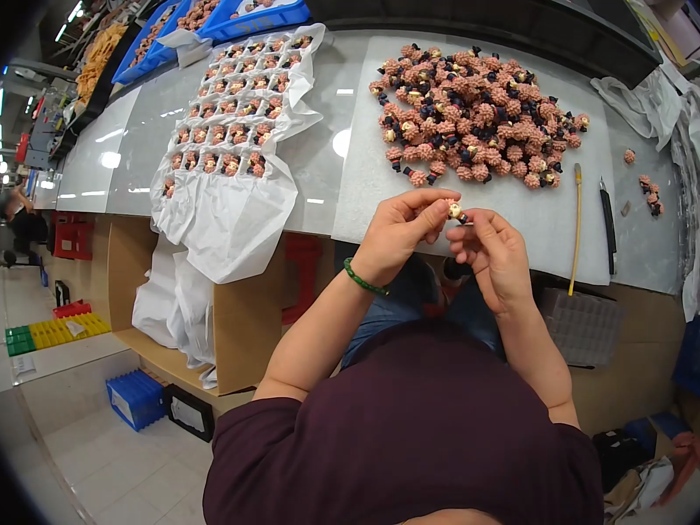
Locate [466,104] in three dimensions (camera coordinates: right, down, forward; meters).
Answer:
(0.135, -0.189, 0.258)

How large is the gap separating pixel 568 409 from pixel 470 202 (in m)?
0.296

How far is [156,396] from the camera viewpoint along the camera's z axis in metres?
1.257

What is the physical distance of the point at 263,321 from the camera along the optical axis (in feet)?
1.746

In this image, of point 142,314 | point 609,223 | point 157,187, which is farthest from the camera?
point 142,314

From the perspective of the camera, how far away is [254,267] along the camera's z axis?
1.051ft

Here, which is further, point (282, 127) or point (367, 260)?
point (282, 127)

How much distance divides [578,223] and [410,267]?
0.403 m

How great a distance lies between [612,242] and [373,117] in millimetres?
378

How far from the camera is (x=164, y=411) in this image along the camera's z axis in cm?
125.4

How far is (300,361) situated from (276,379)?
0.047m

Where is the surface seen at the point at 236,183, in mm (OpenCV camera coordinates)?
(-158, -108, 337)

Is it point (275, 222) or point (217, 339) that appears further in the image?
point (217, 339)

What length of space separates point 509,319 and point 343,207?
235mm

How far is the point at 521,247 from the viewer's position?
23.3 cm

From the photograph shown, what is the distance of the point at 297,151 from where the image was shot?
0.354 meters

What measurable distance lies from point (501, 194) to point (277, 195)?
285 millimetres

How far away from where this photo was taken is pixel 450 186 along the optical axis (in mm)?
302

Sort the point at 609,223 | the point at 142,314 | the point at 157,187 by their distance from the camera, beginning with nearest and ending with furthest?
the point at 609,223
the point at 157,187
the point at 142,314

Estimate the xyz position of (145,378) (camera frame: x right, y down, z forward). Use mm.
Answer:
(-1447, 802, 1338)

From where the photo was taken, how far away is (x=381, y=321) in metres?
0.490

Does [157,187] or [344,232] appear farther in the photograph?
[157,187]

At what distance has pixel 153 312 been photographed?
1.805 feet
